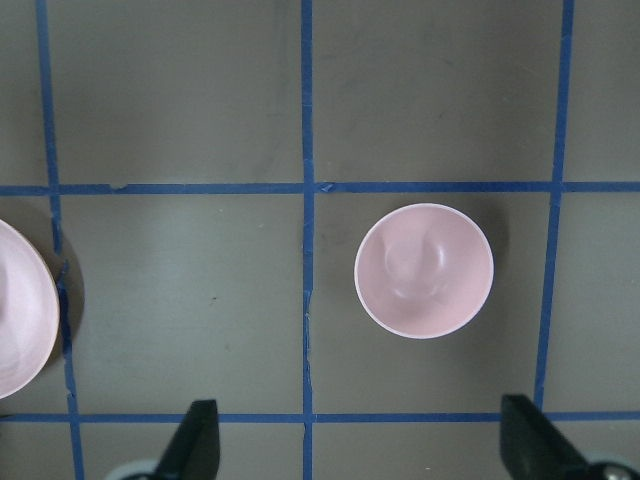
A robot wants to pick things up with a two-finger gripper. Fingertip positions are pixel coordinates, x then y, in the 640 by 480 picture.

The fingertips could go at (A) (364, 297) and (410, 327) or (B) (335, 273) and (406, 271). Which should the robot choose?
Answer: B

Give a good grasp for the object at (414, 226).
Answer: [[359, 315], [403, 276]]

